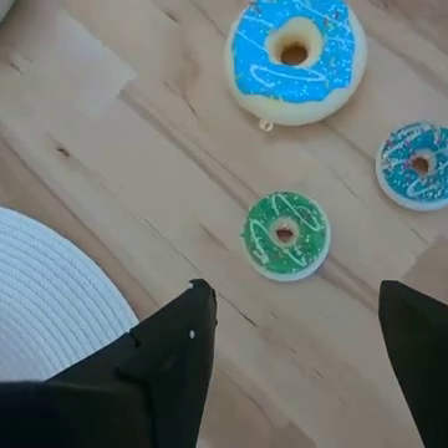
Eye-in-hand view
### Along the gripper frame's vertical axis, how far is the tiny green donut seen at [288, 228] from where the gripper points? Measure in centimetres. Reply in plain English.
In the gripper frame, the vertical correction needed to align with the tiny green donut seen at [288, 228] is 2.5 centimeters down.

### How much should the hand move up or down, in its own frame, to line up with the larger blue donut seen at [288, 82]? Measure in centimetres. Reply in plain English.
According to the wrist camera, the larger blue donut seen at [288, 82] sits relative to the claw's center line at 5.2 centimeters up.

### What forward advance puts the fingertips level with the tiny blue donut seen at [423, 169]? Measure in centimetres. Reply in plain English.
Counting only the direction the gripper points, the tiny blue donut seen at [423, 169] is ahead of the jaw tips by 12.4 centimeters.

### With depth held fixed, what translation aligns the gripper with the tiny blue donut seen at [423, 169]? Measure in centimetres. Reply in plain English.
The in-plane displacement between the gripper axis and the tiny blue donut seen at [423, 169] amounts to 8.0 centimeters to the right and 0.8 centimeters up.

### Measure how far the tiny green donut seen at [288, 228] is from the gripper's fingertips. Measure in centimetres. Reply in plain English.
The gap between the jaw tips and the tiny green donut seen at [288, 228] is about 12.1 centimeters.

